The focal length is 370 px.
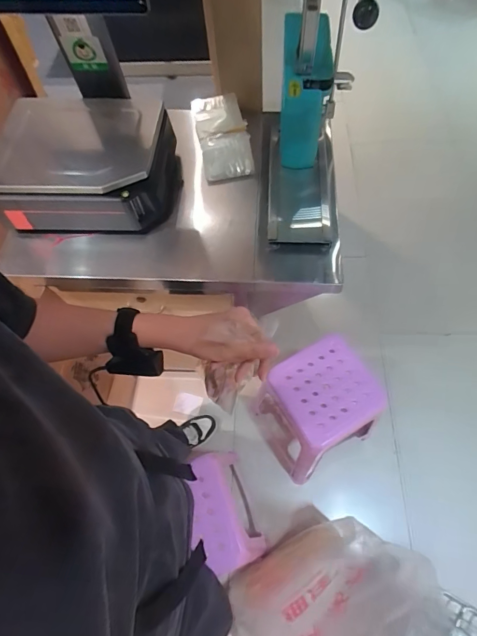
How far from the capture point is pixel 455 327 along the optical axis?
1.576 meters

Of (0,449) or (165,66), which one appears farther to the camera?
(165,66)

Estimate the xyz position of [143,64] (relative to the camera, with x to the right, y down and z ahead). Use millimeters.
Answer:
(-539, -1460, 2129)

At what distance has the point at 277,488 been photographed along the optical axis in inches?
52.95

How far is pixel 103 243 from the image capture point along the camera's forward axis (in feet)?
3.033

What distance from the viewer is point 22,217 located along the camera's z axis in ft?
2.837

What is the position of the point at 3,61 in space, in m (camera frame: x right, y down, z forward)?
(-0.783, -0.860, 1.272)

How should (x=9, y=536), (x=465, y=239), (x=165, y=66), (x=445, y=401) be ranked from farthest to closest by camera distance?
(x=165, y=66) > (x=465, y=239) > (x=445, y=401) > (x=9, y=536)

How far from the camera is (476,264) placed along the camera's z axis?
1.564m

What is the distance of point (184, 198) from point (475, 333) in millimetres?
1334

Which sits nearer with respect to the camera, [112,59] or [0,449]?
[0,449]

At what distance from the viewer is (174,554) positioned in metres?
0.488

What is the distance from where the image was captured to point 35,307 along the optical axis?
45.2 cm

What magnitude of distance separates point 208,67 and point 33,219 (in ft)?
5.400

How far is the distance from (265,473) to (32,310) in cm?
114.8

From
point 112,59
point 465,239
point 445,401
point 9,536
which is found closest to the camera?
point 9,536

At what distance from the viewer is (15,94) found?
1.332m

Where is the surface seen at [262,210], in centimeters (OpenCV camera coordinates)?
(6.8, -29.5, 100.4)

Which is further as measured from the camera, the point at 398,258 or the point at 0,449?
the point at 398,258

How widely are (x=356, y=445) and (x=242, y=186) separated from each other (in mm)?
1022

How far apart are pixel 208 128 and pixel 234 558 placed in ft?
3.720

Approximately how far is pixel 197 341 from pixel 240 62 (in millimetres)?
1135

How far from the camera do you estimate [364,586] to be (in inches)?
30.48
